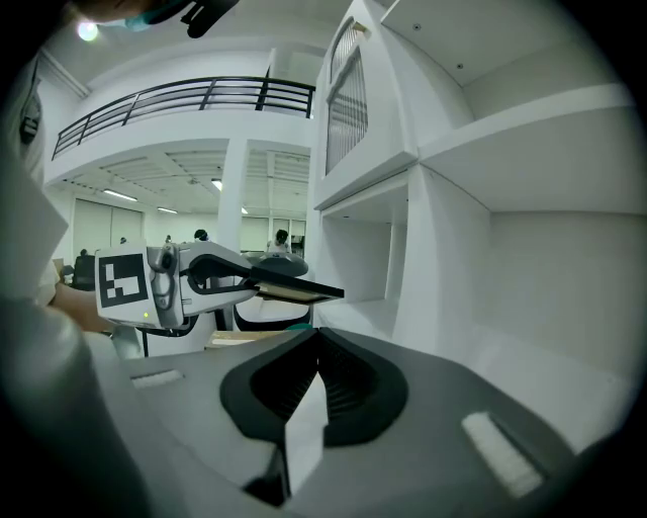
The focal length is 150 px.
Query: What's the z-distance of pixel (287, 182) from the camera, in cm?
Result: Estimated at 305.1cm.
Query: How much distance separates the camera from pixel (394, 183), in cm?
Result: Close to 14.8cm.
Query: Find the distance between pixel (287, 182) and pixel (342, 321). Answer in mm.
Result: roughly 3312mm
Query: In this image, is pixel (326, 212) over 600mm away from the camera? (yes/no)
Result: no
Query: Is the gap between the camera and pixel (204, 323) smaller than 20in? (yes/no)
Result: no
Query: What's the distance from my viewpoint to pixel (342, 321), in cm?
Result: It's 31.7cm away.
